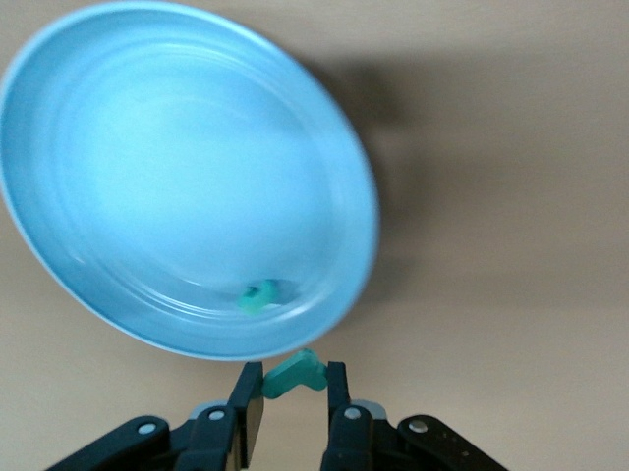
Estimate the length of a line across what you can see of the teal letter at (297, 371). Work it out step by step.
Actual span ≈ 2.5 cm
Edges: (263, 378), (325, 367)
Span in the image = sqrt((325 - 263)^2 + (378 - 367)^2) = 63 px
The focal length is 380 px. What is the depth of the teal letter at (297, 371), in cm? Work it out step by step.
Depth = focal length * actual span / span in the image = 380 * 2.5 / 63 = 15.1 cm
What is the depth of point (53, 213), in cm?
21.5
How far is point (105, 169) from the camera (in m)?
0.209
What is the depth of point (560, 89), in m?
0.166
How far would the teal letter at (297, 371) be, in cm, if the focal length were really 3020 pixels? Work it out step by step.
Depth = focal length * actual span / span in the image = 3020 * 2.5 / 63 = 119.8 cm
